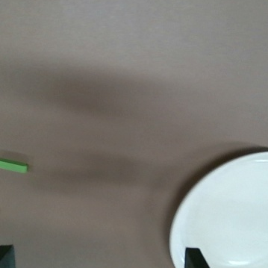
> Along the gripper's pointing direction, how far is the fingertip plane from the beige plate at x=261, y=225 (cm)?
To be level with the beige plate at x=261, y=225, the gripper must still advance 16.6 centimeters.
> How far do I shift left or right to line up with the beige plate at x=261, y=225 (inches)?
The lateral offset of the beige plate at x=261, y=225 from the gripper fingertips is 7.0 inches to the right.
